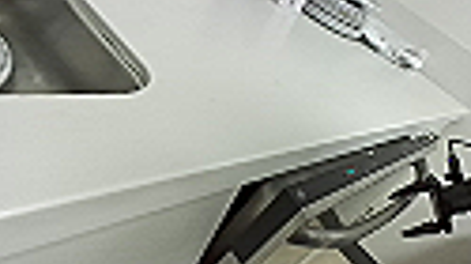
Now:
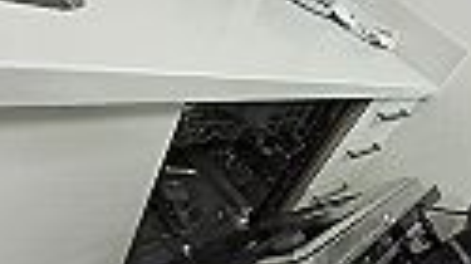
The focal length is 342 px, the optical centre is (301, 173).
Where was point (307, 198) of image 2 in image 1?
hidden
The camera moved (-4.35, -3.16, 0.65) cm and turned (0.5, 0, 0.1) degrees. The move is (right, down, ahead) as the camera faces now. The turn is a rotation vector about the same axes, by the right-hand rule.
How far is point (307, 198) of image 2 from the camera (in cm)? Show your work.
In image 1: hidden, so can't triangulate
Depth by eye ≈ 126.2 cm
